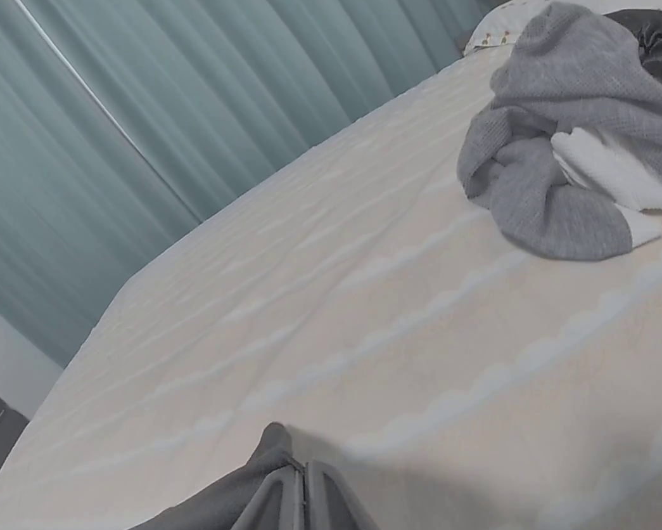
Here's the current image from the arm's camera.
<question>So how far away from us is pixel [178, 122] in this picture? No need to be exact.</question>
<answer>The camera is separated from pixel [178, 122] by 121 cm.</answer>
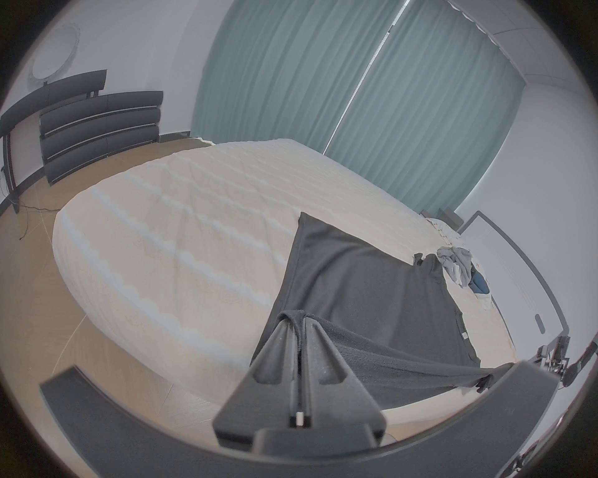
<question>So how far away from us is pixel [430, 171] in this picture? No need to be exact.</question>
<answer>The camera is separated from pixel [430, 171] by 132 cm.</answer>
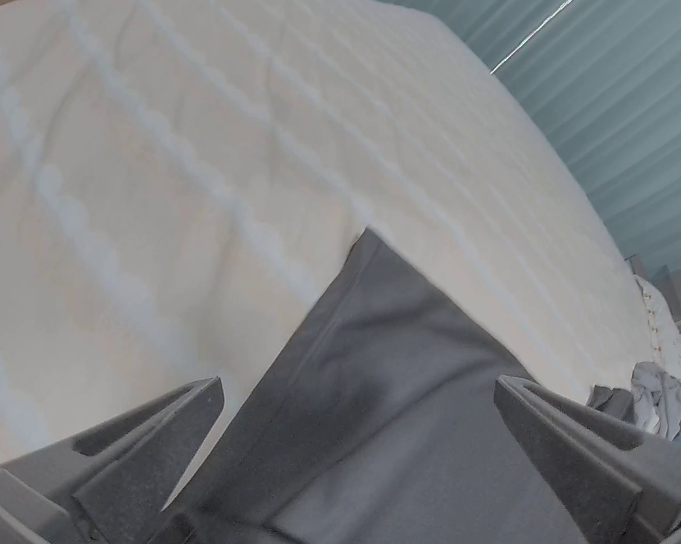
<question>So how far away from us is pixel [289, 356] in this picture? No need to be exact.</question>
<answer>The camera is separated from pixel [289, 356] by 16 cm.</answer>
